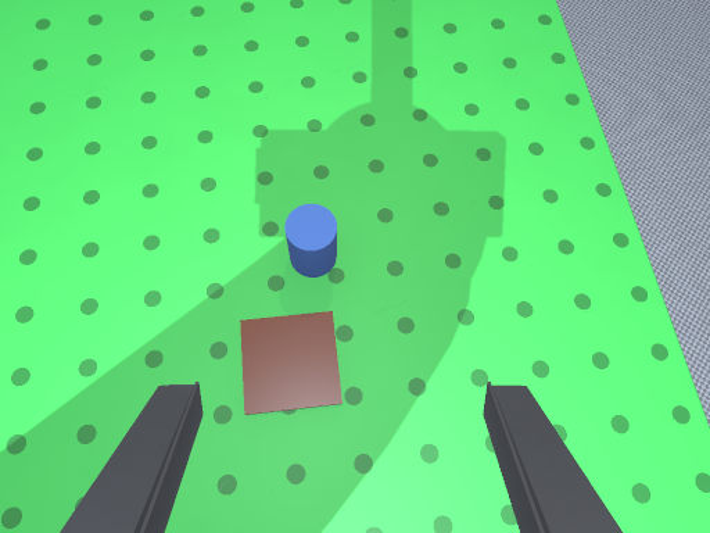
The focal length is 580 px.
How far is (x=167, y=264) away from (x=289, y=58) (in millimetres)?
219

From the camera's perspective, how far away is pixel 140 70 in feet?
1.70

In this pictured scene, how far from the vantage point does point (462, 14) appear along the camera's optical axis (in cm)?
55.5

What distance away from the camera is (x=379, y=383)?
0.42 meters

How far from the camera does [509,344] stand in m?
0.44

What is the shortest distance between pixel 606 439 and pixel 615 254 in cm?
14.6

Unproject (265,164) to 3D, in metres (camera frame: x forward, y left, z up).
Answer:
(0.486, 0.075, 0.085)

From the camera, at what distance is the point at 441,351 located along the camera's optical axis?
1.418ft

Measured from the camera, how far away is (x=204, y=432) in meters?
0.41

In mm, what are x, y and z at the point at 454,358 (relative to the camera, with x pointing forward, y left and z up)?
(431, -73, -68)

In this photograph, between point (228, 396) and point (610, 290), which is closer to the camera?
point (228, 396)

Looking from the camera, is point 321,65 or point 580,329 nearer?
point 580,329

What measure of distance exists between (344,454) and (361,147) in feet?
0.82

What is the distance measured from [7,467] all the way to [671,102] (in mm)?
1842

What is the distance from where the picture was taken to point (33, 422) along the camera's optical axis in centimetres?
40.3

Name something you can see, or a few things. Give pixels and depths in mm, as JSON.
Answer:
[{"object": "tile", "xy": [290, 362], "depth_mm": 422}, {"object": "cylinder", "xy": [312, 239], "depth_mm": 405}]

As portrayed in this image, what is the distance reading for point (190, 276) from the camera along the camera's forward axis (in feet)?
1.47

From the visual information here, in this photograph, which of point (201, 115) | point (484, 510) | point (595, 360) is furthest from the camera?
point (201, 115)
